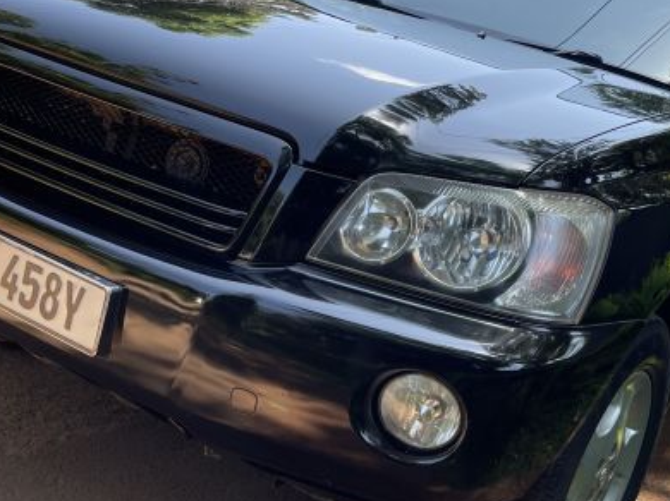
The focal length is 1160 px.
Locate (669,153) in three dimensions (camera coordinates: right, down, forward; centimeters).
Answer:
(72, -21, 253)

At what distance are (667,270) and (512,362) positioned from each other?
0.61 meters

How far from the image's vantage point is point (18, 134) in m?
2.47

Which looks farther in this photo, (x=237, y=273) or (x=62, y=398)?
(x=62, y=398)

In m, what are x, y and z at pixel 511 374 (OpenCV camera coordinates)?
(0.32, 0.22, 2.08)

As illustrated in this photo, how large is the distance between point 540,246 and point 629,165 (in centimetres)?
32

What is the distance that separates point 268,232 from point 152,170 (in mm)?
296

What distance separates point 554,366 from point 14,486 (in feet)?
4.78

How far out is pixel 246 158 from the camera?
88.1 inches

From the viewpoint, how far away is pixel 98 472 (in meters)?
3.04

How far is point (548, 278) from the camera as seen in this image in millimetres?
2187

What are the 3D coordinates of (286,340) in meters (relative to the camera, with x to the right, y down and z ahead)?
(-0.09, 0.16, 2.08)

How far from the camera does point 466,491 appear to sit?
84.2 inches

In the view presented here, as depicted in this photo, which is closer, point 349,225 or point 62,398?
point 349,225

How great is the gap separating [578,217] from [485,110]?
31cm

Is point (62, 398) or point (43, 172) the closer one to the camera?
point (43, 172)

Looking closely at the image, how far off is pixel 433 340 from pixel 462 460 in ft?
0.77

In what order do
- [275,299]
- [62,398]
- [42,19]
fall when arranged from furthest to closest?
[62,398] → [42,19] → [275,299]

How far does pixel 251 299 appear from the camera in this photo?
2112mm

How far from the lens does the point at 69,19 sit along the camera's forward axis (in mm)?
2535

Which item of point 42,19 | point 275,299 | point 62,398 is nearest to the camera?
point 275,299

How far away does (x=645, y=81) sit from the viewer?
3.03m

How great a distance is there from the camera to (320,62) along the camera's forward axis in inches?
96.5
